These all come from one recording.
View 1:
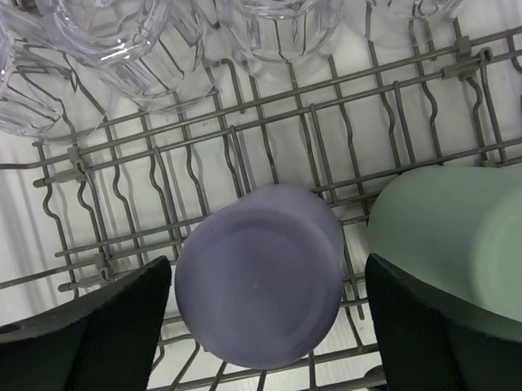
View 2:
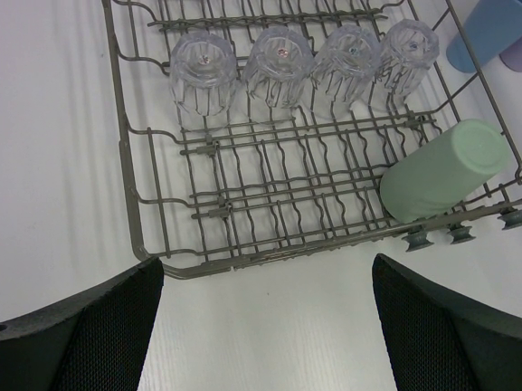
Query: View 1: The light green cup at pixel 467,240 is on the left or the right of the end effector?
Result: right
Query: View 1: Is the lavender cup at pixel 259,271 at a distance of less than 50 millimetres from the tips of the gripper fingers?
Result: yes
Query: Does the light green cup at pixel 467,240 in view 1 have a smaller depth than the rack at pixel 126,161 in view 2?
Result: yes
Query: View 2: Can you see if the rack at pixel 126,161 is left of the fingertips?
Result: yes
